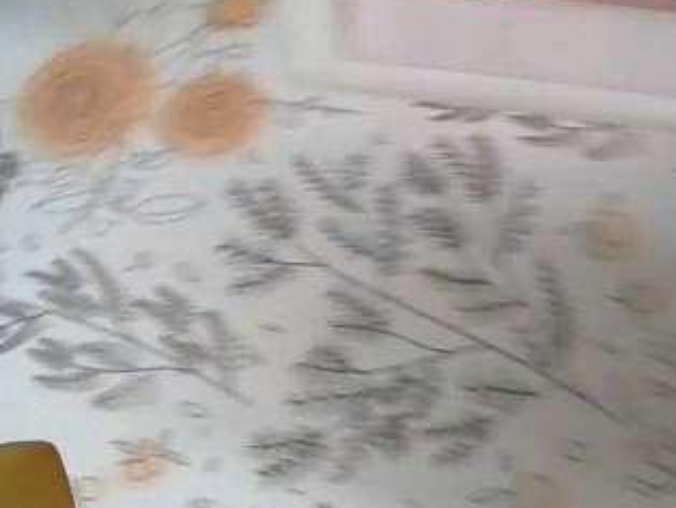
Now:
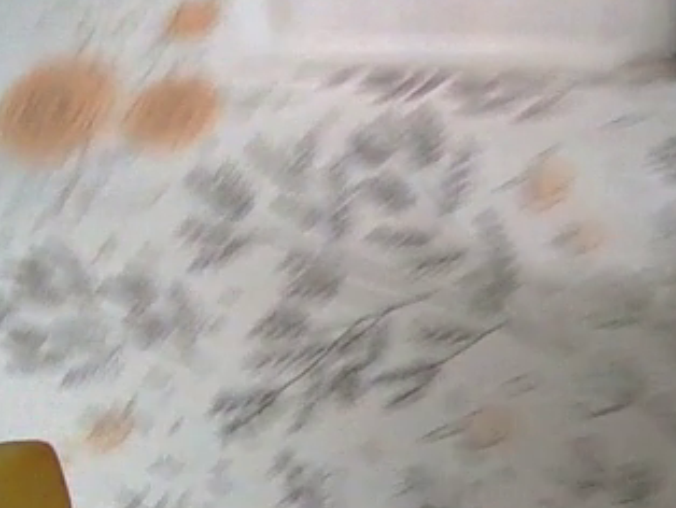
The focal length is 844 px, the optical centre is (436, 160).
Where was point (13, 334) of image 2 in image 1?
[40, 348]
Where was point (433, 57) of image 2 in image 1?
[507, 95]
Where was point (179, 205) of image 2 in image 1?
[219, 221]
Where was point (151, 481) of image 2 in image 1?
out of view
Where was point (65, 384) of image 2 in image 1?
[95, 407]
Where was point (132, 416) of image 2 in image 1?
[165, 449]
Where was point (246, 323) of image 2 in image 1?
[287, 356]
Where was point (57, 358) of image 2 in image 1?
[86, 379]
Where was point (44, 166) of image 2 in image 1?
[73, 161]
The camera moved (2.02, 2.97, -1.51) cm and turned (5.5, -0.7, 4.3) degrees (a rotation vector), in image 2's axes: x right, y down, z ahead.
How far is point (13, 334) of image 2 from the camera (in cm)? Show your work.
In image 1: (40, 348)
Lens distortion: small
Without the rotation = (40, 348) rotated by (-5.5, 0.7, -4.3) degrees = (60, 464)
Parallax in y = 464 - 334 = 130 px
Pixels from centre = 464 - 160 = 304 px
Depth = (focal length · move down - pixels from centre · move ahead) / parallax = (844 · 2.97 - 304 · (-1.51)) / 130 = (2506.68 - (-459.04)) / 130 = 2965.72 / 130 = 22.8 cm
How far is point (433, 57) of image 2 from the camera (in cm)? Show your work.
In image 1: (507, 95)
Lens distortion: small
Without the rotation = (507, 95) rotated by (-5.5, 0.7, -4.3) degrees = (515, 171)
Parallax in y = 171 - 57 = 114 px
Pixels from centre = 171 - 160 = 11 px
Depth = (focal length · move down - pixels from centre · move ahead) / parallax = (844 · 2.97 - 11 · (-1.51)) / 114 = (2506.68 - (-16.61)) / 114 = 2523.29 / 114 = 22.1 cm
